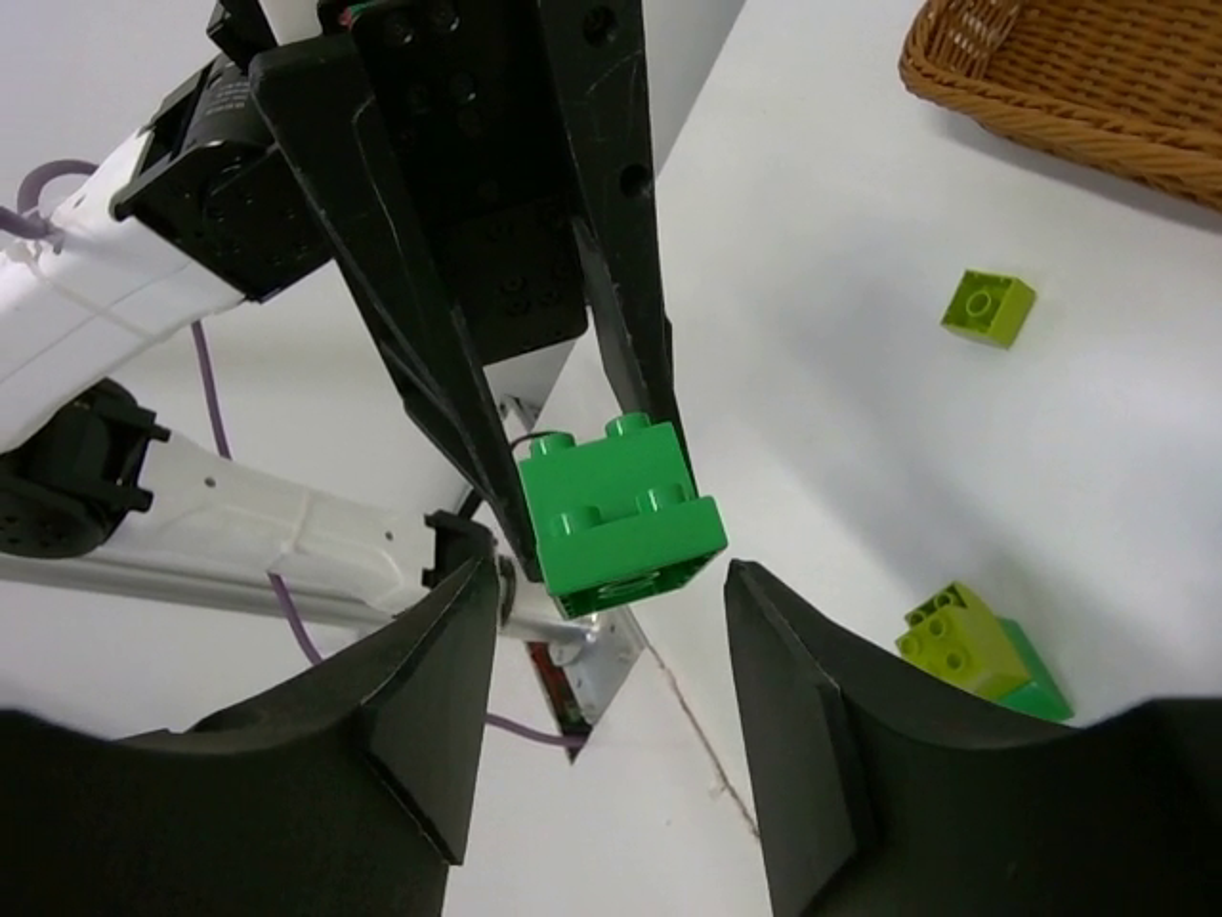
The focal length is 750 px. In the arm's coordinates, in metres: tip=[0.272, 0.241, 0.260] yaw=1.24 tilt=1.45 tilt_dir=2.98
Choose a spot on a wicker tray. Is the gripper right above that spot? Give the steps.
Wicker tray: pixel (1104, 85)
Spot straight below the gripper: (610, 577)
Offset right in the picture ~ 0.072 m
Offset up in the picture ~ 0.291 m
Picture right, in the arm's axes = (cos(yaw), sin(yaw)) = (cos(1.24), sin(1.24)) = (0.325, 0.946)
Picture up, in the arm's axes = (-sin(yaw), cos(yaw)) = (-0.946, 0.325)
Move = offset right * picture right + offset up * picture up = 0.072 * (0.325, 0.946) + 0.291 * (-0.946, 0.325) = (-0.252, 0.163) m
Target = tip + move = (0.272, 0.241) + (-0.252, 0.163) = (0.020, 0.404) m
Length of the move = sqrt((-0.252)**2 + 0.163**2) = 0.300 m
Lined up (within 0.02 m)? 0.300 >= 0.02, so no
